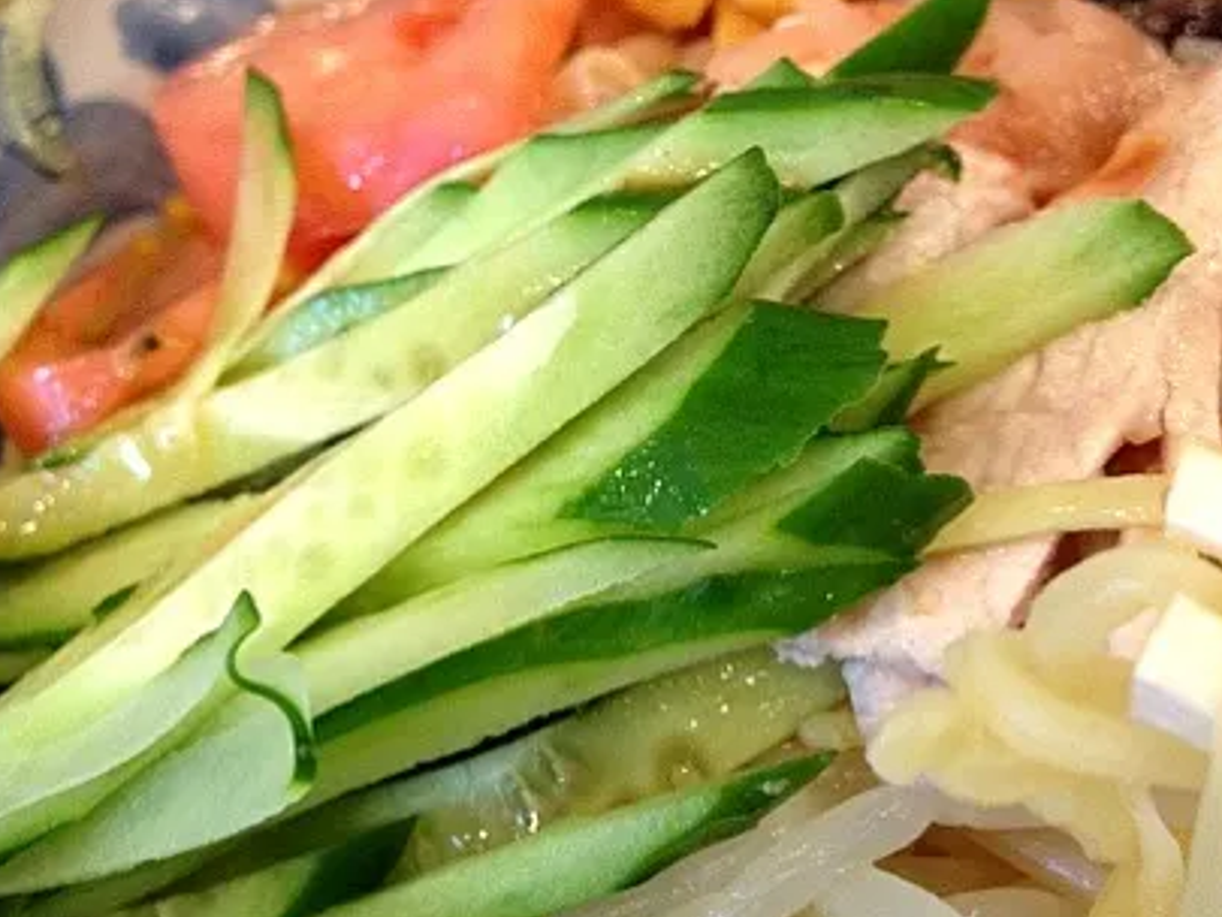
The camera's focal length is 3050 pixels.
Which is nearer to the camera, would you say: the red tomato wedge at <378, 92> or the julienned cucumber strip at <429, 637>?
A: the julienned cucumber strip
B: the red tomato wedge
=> A: the julienned cucumber strip
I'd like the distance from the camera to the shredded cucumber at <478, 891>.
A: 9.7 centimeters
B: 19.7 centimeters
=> B: 19.7 centimeters
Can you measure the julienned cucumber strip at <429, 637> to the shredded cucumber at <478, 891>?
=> 1.7 centimeters.
